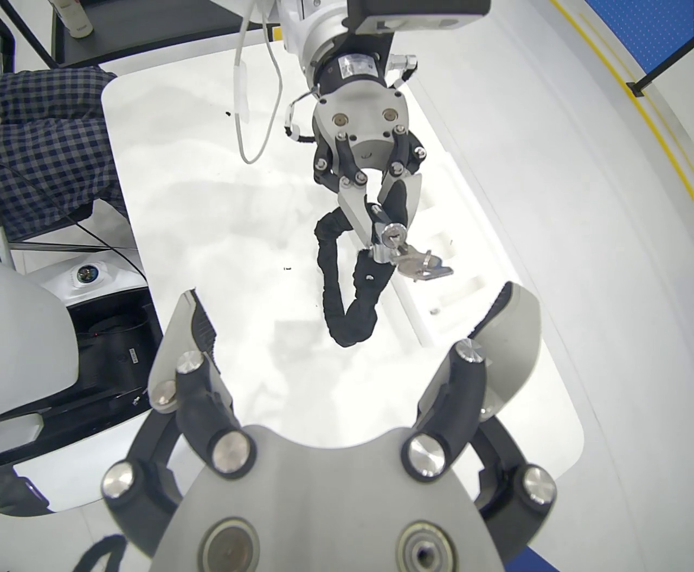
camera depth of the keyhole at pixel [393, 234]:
7 inches.
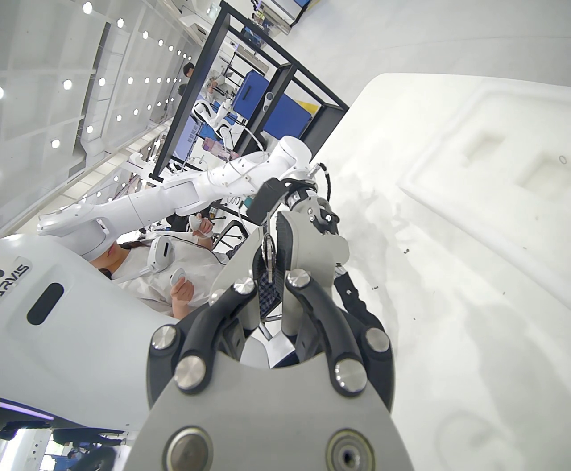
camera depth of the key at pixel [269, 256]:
4 inches.
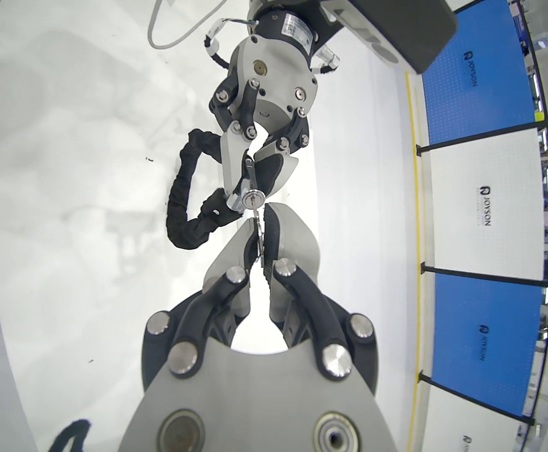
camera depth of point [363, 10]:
3 inches.
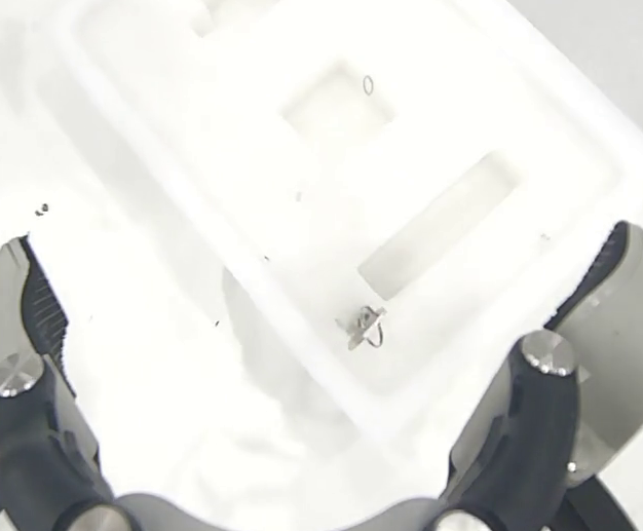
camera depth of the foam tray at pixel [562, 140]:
10 inches.
